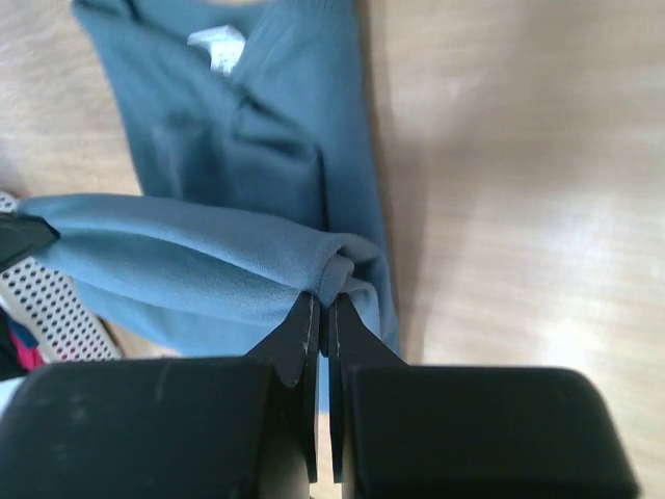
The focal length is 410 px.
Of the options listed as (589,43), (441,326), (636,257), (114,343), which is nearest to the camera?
(589,43)

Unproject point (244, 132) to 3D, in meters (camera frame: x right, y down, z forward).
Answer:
(-0.046, -0.060, 0.211)

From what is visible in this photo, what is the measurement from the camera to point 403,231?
0.197m

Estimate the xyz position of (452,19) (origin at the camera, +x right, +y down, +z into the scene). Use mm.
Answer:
(41, -79, 138)

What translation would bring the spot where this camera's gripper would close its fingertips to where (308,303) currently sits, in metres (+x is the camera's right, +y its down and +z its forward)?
(-0.005, -0.002, -0.027)

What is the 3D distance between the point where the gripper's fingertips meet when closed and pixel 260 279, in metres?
0.030

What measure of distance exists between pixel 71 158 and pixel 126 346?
1.024ft

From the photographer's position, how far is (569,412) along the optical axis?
0.032 meters

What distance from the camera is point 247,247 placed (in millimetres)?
158

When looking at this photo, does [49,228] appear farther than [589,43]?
Yes

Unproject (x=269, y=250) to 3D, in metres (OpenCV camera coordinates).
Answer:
(-0.024, 0.000, 0.153)

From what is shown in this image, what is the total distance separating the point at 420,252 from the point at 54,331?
0.525 meters

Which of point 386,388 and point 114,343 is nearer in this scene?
point 386,388

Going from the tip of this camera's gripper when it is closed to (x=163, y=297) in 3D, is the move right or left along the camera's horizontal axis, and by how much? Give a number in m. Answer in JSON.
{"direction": "left", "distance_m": 0.079}

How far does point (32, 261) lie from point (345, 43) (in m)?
0.517

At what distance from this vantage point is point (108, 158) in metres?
0.329

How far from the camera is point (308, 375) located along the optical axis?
6.8cm

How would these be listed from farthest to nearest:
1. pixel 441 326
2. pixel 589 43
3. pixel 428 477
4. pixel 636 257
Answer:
1. pixel 441 326
2. pixel 636 257
3. pixel 589 43
4. pixel 428 477

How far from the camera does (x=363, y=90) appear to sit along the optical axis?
16.9cm

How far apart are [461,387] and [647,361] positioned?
0.175 meters

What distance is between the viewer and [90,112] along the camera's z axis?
0.308m

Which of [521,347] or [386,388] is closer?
[386,388]

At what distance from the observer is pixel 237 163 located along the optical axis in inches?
8.72

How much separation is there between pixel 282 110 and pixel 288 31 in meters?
0.034

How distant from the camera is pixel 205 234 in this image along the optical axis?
17.2 cm

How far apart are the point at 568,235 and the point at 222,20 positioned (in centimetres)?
17.9

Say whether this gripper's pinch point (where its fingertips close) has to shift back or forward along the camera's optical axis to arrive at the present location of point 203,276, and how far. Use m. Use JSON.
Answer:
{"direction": "forward", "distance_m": 0.029}
